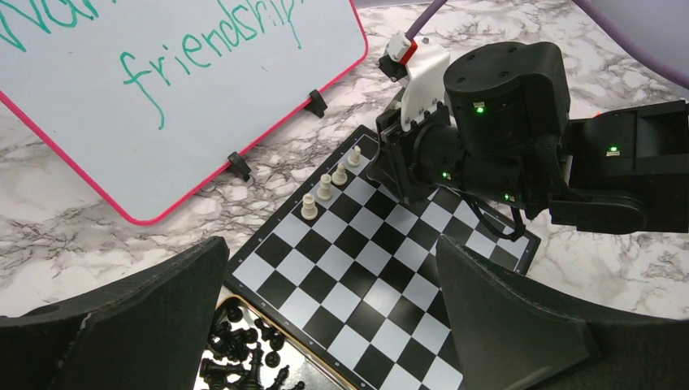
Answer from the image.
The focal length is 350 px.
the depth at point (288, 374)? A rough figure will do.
35 cm
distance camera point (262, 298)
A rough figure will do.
37 cm
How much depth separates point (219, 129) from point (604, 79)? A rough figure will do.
22 cm
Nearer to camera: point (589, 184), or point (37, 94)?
point (589, 184)
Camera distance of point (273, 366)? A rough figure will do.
35 cm
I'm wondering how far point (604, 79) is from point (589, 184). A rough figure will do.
56 cm
